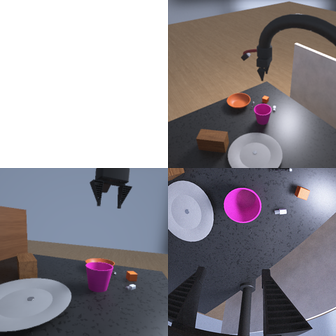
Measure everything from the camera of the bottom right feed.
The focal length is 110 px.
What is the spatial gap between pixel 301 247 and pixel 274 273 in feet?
0.974

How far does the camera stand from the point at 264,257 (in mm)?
464

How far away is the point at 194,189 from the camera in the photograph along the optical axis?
0.277m

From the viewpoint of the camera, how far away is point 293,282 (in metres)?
0.659

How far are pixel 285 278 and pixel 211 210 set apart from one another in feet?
2.077

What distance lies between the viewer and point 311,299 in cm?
48.9

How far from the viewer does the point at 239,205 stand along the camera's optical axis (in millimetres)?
319

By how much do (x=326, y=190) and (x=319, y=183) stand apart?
3.5 centimetres

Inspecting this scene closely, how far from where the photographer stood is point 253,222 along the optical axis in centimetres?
36.1

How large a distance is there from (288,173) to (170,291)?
121.2 cm

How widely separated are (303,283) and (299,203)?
0.461m

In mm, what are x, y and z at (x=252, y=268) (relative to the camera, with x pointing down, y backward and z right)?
(76, -516, 4)

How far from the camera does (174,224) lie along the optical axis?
1.205 ft

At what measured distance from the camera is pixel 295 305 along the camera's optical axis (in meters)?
0.559

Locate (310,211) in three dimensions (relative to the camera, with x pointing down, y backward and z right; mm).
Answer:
(-132, -314, 186)

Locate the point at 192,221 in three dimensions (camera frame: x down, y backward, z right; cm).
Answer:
(-11.1, -36.2, -21.7)

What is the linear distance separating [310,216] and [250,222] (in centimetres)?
20.2

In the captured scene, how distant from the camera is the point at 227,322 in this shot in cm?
114.2
